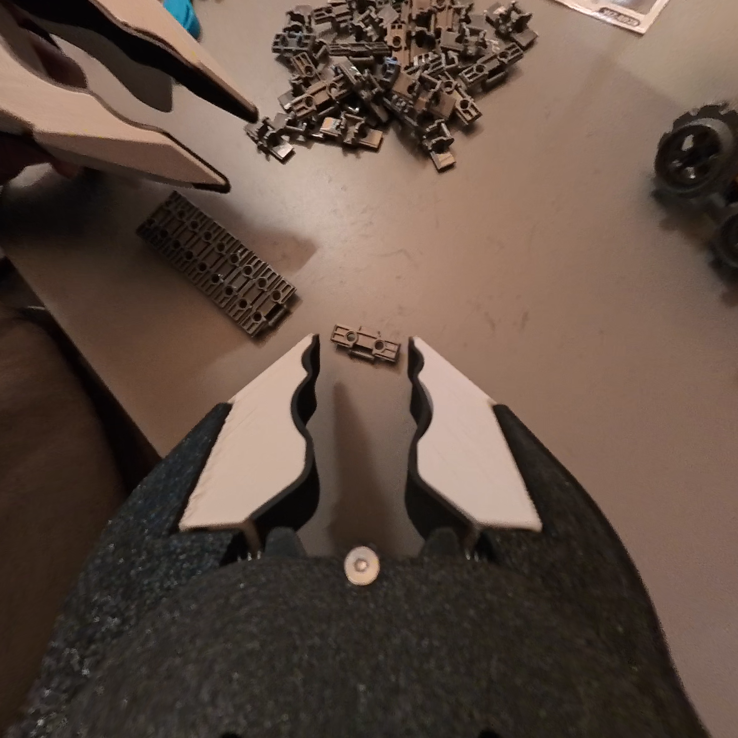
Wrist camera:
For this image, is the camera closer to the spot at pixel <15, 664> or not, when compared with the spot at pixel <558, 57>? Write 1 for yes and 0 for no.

1

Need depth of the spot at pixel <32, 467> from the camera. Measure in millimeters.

137 mm.

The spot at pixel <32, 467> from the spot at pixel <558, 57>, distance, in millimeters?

Best guess: 358 mm.

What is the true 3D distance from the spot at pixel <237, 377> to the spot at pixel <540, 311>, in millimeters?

Close to 173 mm.

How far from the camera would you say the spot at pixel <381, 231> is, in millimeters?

About 185 mm.

